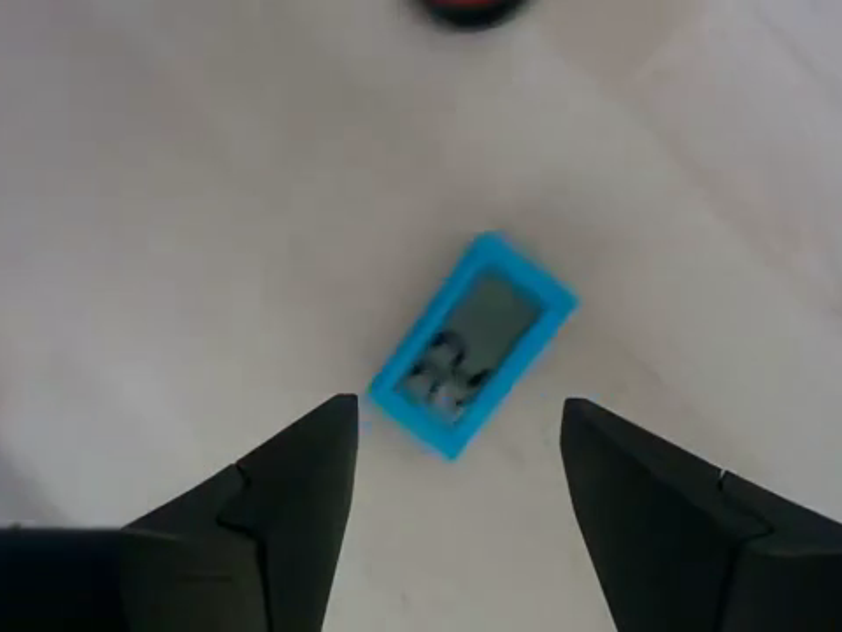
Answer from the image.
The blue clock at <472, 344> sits 0.06 metres from the gripper's fingertips.
